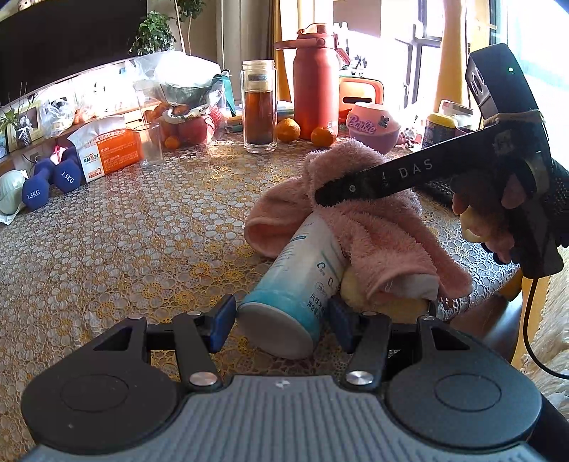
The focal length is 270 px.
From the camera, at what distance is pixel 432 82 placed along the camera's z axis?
6.925 ft

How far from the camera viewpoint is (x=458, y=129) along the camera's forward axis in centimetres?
33.7

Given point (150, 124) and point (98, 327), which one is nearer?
point (98, 327)

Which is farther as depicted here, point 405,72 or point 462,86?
point 405,72

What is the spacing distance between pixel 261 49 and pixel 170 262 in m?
1.660

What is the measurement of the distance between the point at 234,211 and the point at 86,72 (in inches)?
71.44

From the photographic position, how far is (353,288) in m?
0.161

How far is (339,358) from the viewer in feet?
0.552

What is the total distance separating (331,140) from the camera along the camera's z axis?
0.502 m

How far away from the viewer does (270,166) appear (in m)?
0.431

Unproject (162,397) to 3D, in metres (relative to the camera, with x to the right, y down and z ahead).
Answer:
(-0.028, 0.037, 0.049)

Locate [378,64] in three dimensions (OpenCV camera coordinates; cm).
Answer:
(83.6, -150.7, 185.2)

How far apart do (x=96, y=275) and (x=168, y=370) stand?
14.1 cm

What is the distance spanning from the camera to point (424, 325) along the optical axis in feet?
0.258

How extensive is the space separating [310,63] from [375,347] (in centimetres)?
53.9

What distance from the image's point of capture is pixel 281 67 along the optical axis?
4.446ft

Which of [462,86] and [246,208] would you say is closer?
[246,208]
